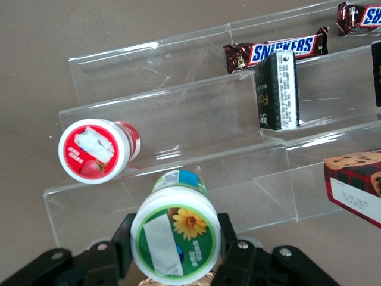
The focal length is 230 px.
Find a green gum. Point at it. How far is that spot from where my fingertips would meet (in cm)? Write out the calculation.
Where the fingertips would meet: at (179, 222), depth ≈ 15.5 cm
Green gum: at (176, 235), depth ≈ 13.0 cm
Ahead = object depth - fingertip depth = 13.0 - 15.5 = -2.5 cm
Right of the fingertips ≈ 0.0 cm
Down from the fingertips ≈ -0.1 cm
Total distance = √(ahead² + right² + down²) = √((-2.5)² + 0.0² + (-0.1)²) = 2.5 cm
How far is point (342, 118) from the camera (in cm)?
34.4
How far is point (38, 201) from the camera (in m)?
0.360
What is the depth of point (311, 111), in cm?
34.6
